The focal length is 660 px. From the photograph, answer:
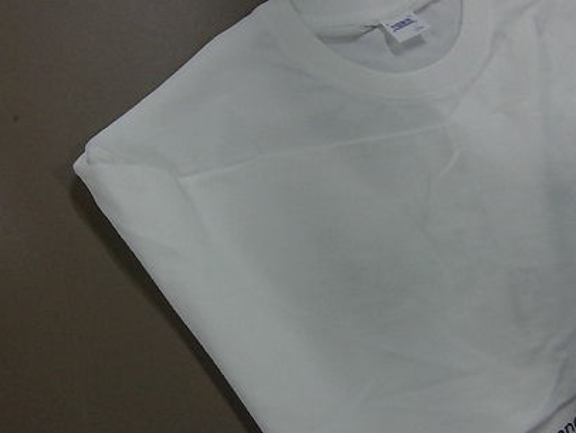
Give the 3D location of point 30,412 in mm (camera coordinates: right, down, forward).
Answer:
(-126, 96, 318)

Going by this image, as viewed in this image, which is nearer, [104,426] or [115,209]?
[104,426]

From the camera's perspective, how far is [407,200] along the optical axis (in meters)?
0.421

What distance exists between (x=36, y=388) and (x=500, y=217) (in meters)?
0.295

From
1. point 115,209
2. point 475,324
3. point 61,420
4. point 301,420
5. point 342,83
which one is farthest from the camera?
point 342,83

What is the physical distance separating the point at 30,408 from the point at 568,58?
17.39 inches

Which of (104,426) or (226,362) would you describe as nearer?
(104,426)

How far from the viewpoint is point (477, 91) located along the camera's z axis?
1.549ft

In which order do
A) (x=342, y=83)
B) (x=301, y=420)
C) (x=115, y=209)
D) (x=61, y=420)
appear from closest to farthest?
(x=61, y=420) → (x=301, y=420) → (x=115, y=209) → (x=342, y=83)

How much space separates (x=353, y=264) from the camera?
1.292 feet

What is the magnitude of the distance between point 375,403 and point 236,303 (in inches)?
3.66

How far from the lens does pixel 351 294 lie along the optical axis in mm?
385

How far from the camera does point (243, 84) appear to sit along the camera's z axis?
429 millimetres

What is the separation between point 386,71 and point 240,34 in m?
0.104

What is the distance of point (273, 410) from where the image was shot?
1.135ft

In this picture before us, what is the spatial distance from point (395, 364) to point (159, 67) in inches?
9.17

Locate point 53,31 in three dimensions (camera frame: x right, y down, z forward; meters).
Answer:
(-0.148, -0.117, 0.411)

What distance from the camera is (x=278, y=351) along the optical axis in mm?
360

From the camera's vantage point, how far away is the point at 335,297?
38.2 centimetres

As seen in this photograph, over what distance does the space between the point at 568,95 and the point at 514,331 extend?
196 millimetres

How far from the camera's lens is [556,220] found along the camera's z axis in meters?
0.438

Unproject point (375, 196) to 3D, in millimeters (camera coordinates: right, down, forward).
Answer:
(55, -12, 418)

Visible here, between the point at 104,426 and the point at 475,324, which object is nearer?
the point at 104,426
